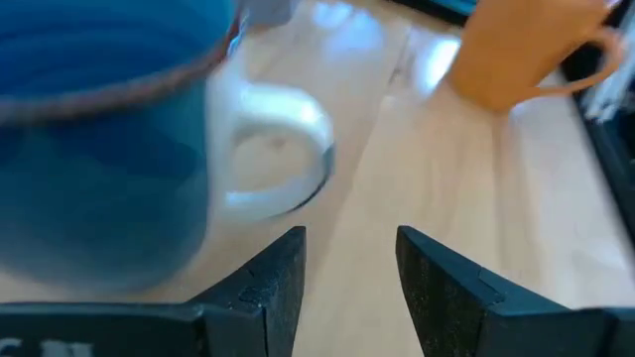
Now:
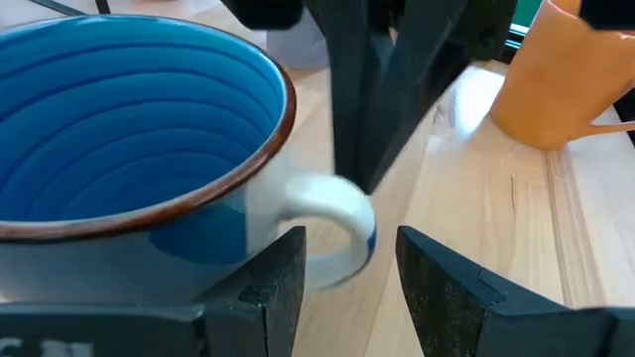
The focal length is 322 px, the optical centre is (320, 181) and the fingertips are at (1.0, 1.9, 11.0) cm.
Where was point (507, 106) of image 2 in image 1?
[462, 69]
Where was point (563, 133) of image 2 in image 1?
[511, 96]
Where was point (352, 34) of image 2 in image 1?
out of view
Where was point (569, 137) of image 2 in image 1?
[517, 99]
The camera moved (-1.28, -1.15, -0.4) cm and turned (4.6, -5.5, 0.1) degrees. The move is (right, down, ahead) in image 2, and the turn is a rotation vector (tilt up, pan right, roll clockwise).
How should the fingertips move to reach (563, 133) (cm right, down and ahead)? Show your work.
Match in image 1: (511, 96)
Lens distortion: small
Without the rotation = (511, 96) rotated by (-4.6, 5.5, -0.1) degrees = (551, 118)
Parallax in y = 118 - 133 = -15 px
Pixels from centre = 118 - 181 = -63 px
Depth = (focal length · move down - pixels from centre · move ahead) / parallax = (322 · (-1.15) - (-63) · (-0.4)) / (-15) = (-370.3 - 25.2) / (-15) = -395.5 / (-15) = 26.4 cm
Right of the camera ≈ 20.2 cm
Down from the camera ≈ -4.0 cm
From the fingertips = (right, down, depth) - fingertips = (20.2, -4.0, 26.4) - (1.0, 1.9, 11.0) = (19.2, -5.9, 15.4) cm
Is that point where the fingertips would close? no
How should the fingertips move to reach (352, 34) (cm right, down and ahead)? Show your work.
Match in image 1: out of view, so can't triangulate
Depth by eye ≈ 10.8 cm
Right of the camera = (x - centre x) · depth / focal length = (352 - 320) · 10.8 / 322 = 1.1 cm
Down from the camera = (y - centre y) · depth / focal length = (34 - 181) · 10.8 / 322 = -4.9 cm
From the fingertips = (right, down, depth) - fingertips = (1.1, -4.9, 10.8) - (1.0, 1.9, 11.0) = (0.1, -6.8, -0.2) cm
Is that point where the fingertips would close? no
